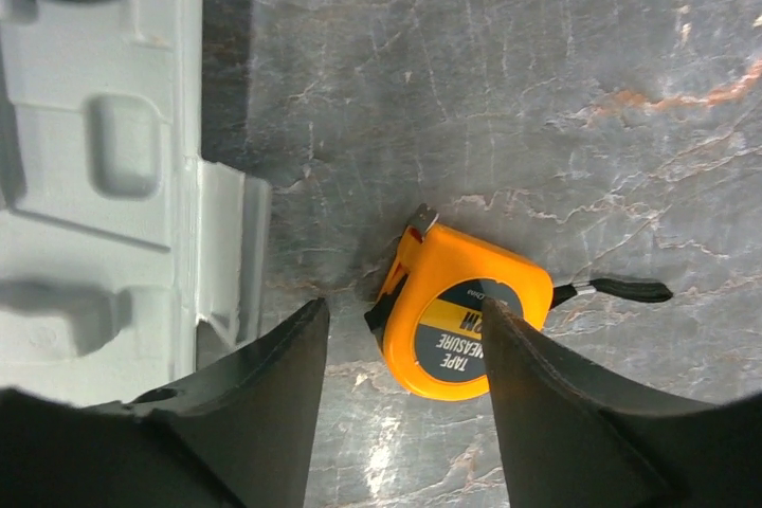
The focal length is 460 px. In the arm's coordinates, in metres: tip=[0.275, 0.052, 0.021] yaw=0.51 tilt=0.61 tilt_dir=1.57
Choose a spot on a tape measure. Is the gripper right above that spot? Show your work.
Tape measure: pixel (452, 270)
Spot straight below the gripper: (404, 307)
Offset right in the image: about 0.016 m
Offset up in the image: about 0.012 m
Image right, in the arm's axes = (cos(yaw), sin(yaw)) = (cos(0.51), sin(0.51)) = (0.873, 0.488)
Image up, in the arm's axes = (-sin(yaw), cos(yaw)) = (-0.488, 0.873)
Move = offset right * image right + offset up * image up = 0.016 * (0.873, 0.488) + 0.012 * (-0.488, 0.873) = (0.008, 0.018) m
Target = tip + move = (0.275, 0.052) + (0.008, 0.018) = (0.283, 0.070) m
Distance to move = sqrt(0.008^2 + 0.018^2) = 0.01970 m
Lined up (within 0.02 m)? 0.01970 < 0.02, so yes
